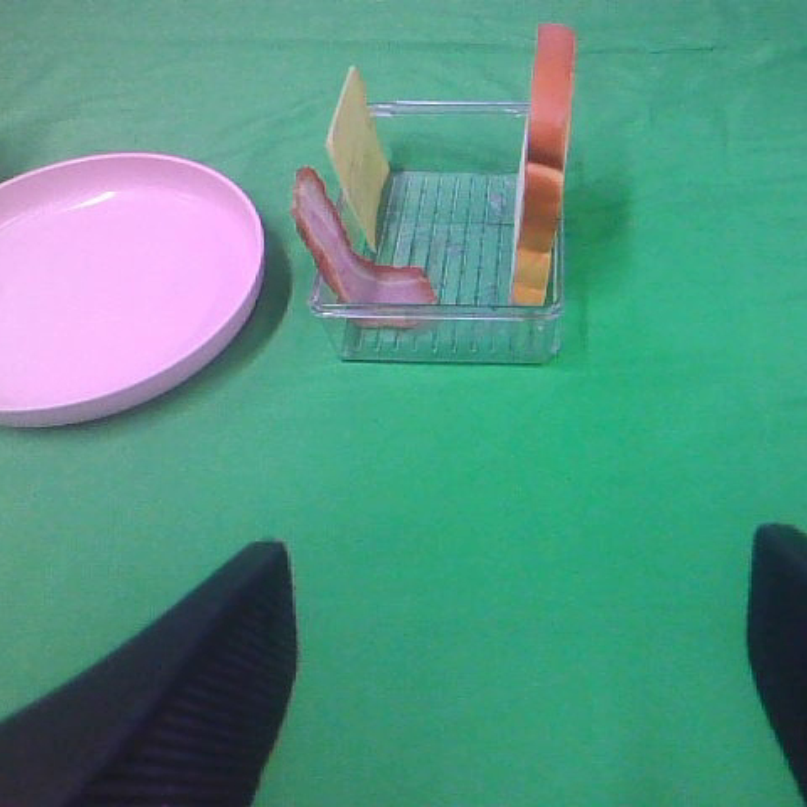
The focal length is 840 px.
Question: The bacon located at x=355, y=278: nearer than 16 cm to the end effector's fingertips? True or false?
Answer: false

